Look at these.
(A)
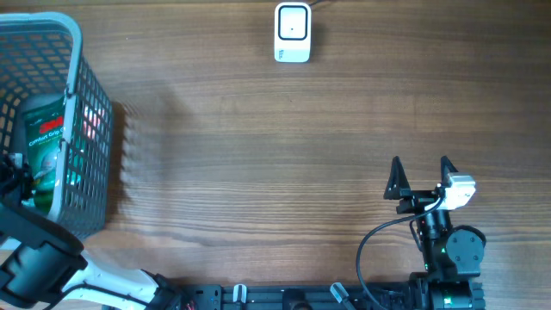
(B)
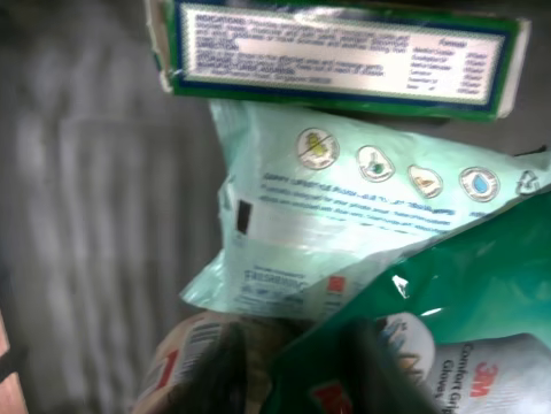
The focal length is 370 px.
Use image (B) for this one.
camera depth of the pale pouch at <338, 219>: 11.3 centimeters.
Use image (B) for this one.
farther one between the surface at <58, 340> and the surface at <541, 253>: The surface at <58, 340>.
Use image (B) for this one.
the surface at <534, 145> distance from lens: 12.9 centimeters.
